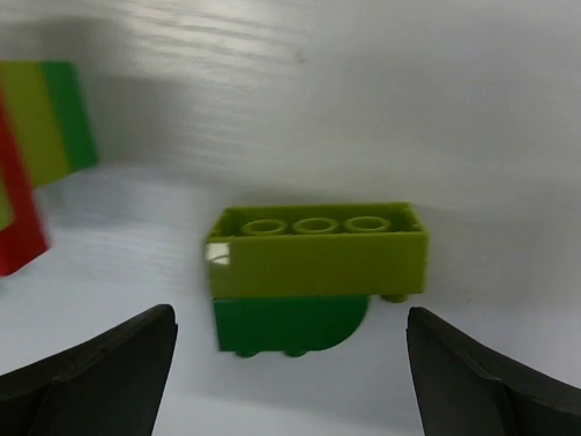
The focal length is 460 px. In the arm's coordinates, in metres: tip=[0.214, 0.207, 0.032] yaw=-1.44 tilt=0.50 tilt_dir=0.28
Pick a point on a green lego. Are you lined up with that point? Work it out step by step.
Green lego: pixel (295, 326)
Where the gripper would land: (289, 317)
Offset right in the picture: about 0.003 m
Offset up in the picture: about 0.004 m
Picture right, in the arm's axes = (cos(yaw), sin(yaw)) = (cos(-1.44), sin(-1.44)) = (0.130, -0.991)
Picture up, in the arm's axes = (-sin(yaw), cos(yaw)) = (0.991, 0.130)
Move = offset right * picture right + offset up * picture up = 0.003 * (0.130, -0.991) + 0.004 * (0.991, 0.130) = (0.004, -0.002) m
New position = tip + move = (0.214, 0.207) + (0.004, -0.002) = (0.218, 0.205) m
Length of the move = sqrt(0.004^2 + (-0.002)^2) = 0.004 m
Lined up (within 0.02 m)? 0.004 < 0.02, so yes
